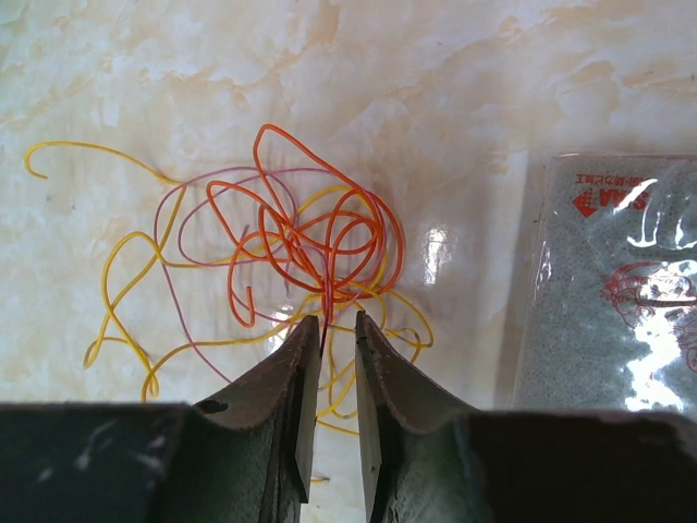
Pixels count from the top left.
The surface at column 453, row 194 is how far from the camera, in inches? 6.7
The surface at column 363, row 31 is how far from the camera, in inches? 7.1
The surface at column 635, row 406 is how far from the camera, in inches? 5.0
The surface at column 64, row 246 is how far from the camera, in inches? 10.2
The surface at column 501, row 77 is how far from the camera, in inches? 6.4
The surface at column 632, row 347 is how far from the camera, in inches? 5.0
